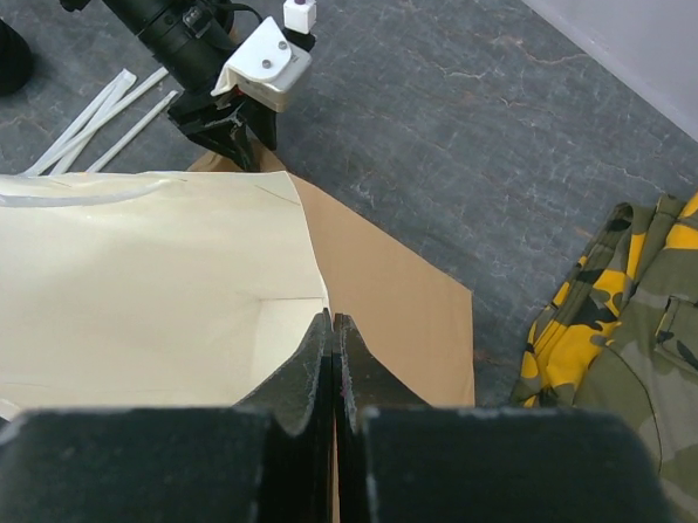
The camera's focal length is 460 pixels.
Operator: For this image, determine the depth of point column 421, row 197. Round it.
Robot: Approximately 19 in
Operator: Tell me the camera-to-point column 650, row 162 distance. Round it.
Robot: Approximately 19 in
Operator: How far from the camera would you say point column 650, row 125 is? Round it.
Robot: Approximately 20 in
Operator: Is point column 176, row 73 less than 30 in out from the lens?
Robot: Yes
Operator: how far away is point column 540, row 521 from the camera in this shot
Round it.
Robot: Approximately 1 in
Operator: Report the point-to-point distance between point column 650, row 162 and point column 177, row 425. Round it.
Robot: Approximately 23 in
